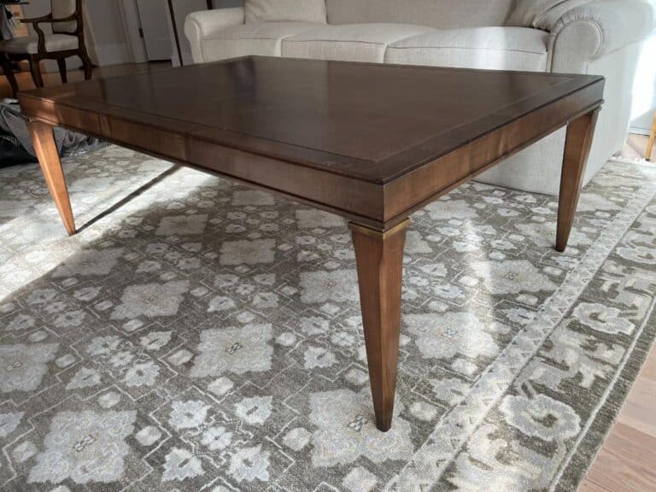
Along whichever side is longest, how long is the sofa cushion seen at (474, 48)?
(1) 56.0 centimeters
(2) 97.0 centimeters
(1)
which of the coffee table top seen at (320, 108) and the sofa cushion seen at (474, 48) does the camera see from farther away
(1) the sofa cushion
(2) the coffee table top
(1)
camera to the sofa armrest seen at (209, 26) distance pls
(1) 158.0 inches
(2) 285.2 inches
(1)
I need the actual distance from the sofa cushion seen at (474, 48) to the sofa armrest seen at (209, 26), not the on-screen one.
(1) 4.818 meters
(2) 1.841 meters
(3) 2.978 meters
(2)
